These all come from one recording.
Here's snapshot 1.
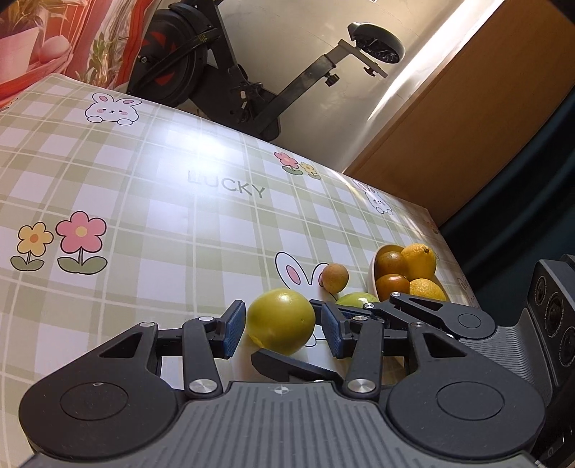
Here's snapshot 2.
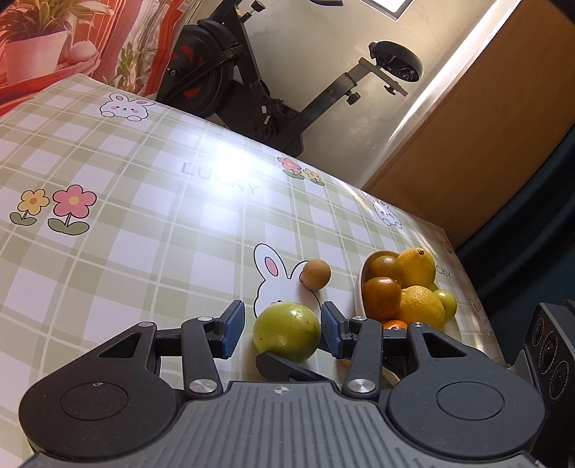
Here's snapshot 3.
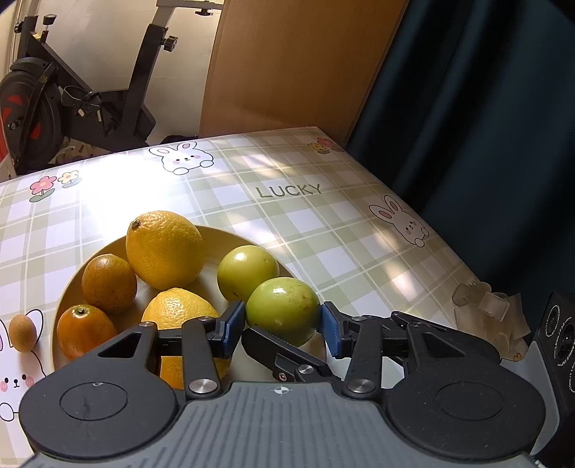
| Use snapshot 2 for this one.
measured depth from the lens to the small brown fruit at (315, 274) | 0.232 m |
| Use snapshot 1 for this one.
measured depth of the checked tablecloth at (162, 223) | 0.198 m |
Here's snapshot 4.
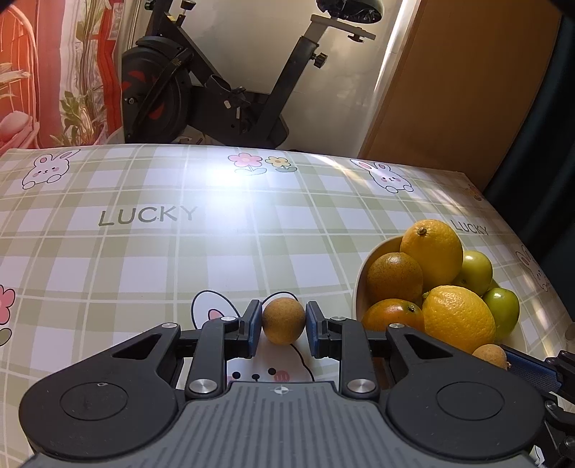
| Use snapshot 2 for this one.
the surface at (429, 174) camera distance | 0.566 m |
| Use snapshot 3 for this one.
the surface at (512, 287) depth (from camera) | 0.302 m |
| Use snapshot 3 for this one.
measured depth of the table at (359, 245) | 0.293 m |
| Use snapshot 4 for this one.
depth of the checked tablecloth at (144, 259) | 0.177 m |
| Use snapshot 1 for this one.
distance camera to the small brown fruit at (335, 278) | 0.242 m |
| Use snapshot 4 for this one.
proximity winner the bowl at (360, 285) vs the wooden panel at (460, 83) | The bowl |
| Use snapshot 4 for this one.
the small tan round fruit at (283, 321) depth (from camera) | 0.137 m |
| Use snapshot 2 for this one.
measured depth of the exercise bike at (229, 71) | 0.865 m |
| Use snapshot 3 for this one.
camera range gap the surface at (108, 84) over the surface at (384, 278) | 0.566 m |
